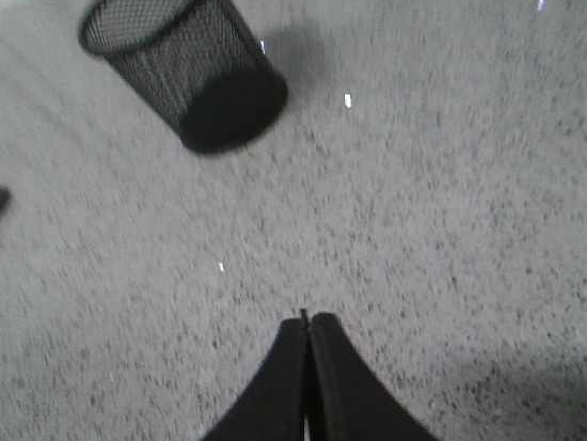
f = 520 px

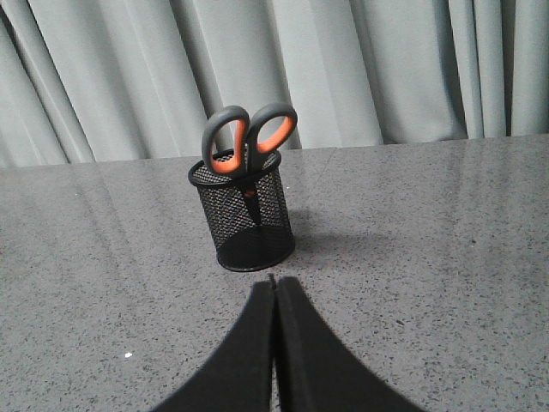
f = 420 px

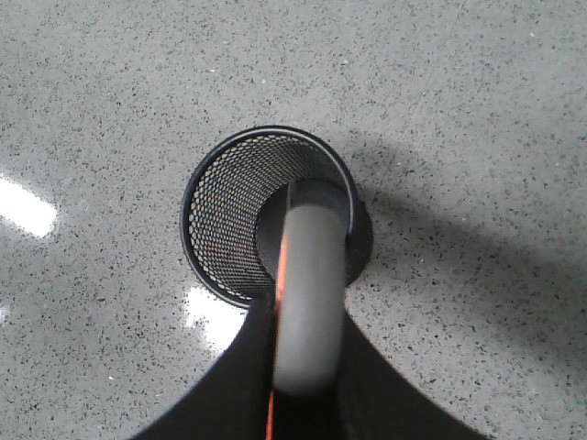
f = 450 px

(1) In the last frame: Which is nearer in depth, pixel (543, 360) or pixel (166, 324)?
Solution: Pixel (543, 360) is closer.
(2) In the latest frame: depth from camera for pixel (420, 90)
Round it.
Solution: Approximately 30 centimetres.
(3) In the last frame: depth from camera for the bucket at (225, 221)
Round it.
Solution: Close to 26 centimetres.
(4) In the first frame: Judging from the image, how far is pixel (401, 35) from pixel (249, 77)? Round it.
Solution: 10 centimetres or so.
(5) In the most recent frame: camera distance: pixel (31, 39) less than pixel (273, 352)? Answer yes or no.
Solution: No
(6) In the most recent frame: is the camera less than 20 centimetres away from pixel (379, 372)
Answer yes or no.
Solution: Yes
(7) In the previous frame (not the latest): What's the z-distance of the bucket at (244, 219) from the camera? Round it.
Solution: It's roughly 38 centimetres from the lens.
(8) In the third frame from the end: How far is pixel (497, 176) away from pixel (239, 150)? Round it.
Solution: It comes to 16 centimetres.
